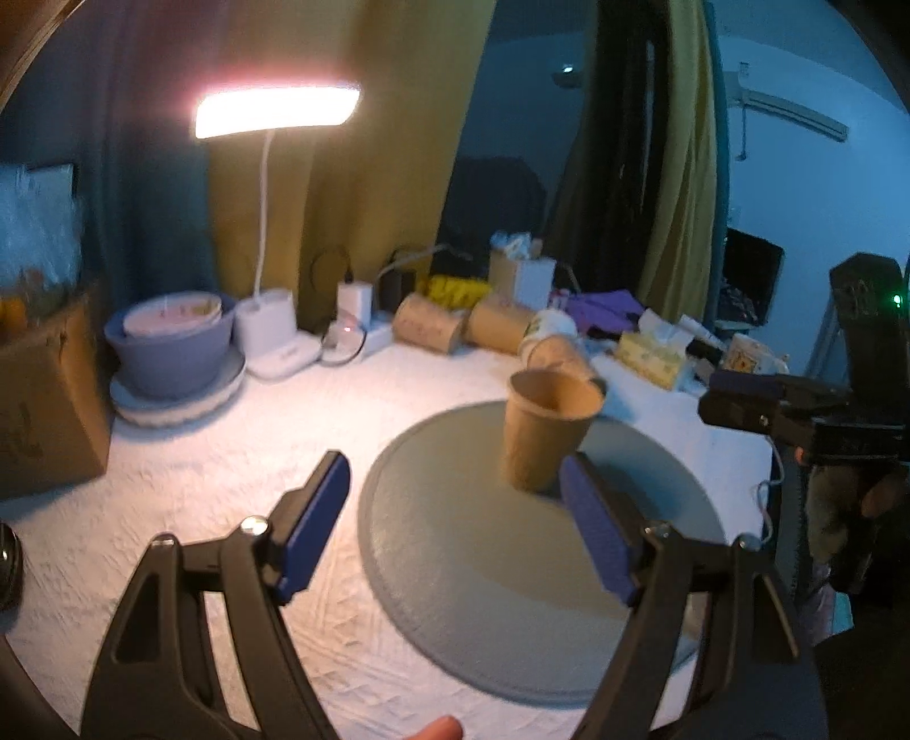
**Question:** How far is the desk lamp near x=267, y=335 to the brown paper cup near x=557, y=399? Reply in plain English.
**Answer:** Just about 33.4 centimetres.

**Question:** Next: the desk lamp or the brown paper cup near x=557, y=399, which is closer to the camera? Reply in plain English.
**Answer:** Going with the brown paper cup.

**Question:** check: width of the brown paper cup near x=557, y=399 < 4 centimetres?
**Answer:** no

